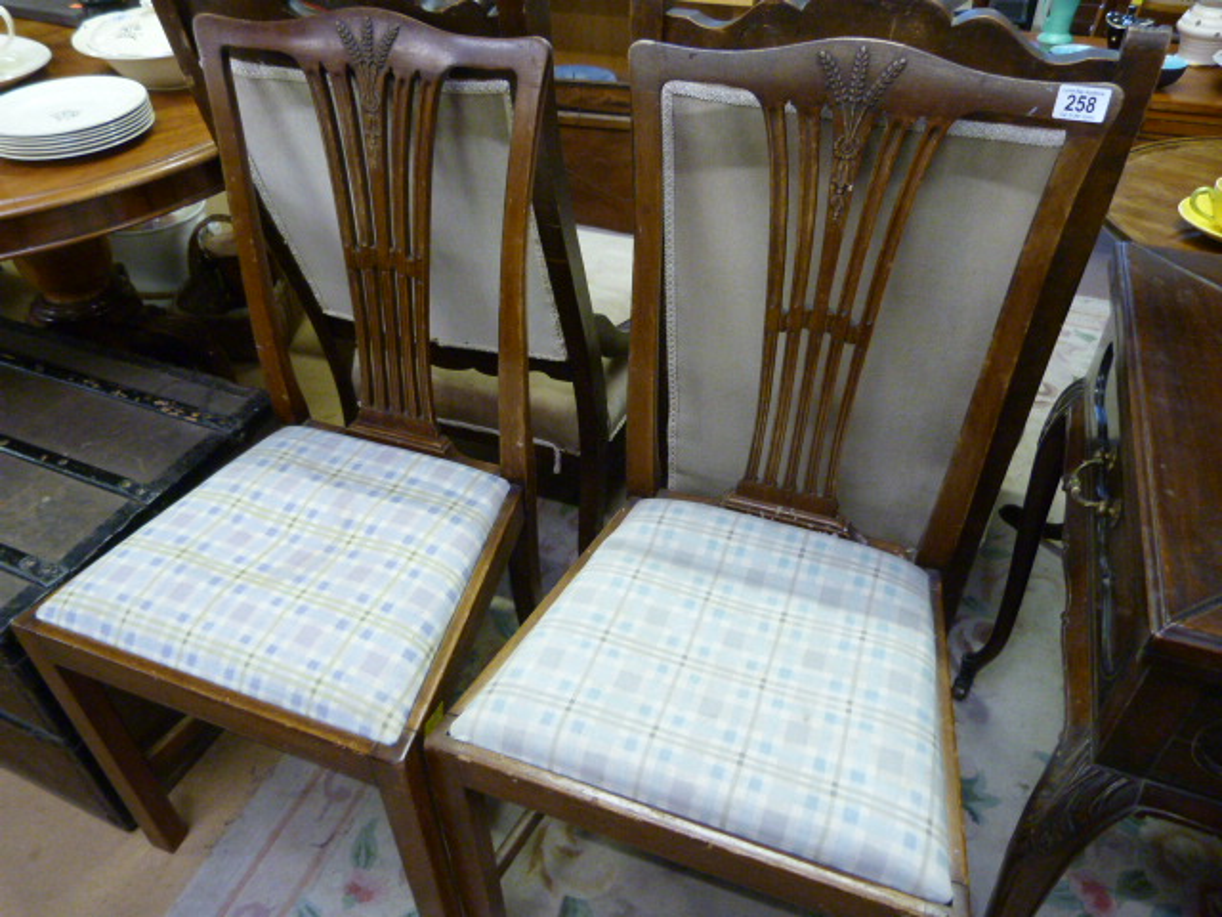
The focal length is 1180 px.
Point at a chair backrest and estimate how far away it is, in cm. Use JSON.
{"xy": [846, 276], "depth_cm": 118.3}
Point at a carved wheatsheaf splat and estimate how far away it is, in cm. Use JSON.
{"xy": [829, 268], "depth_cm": 118.5}
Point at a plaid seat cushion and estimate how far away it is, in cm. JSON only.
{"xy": [741, 690], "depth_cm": 112.8}
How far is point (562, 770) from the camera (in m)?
1.101
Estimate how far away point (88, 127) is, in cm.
149.4
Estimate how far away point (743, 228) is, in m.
1.229
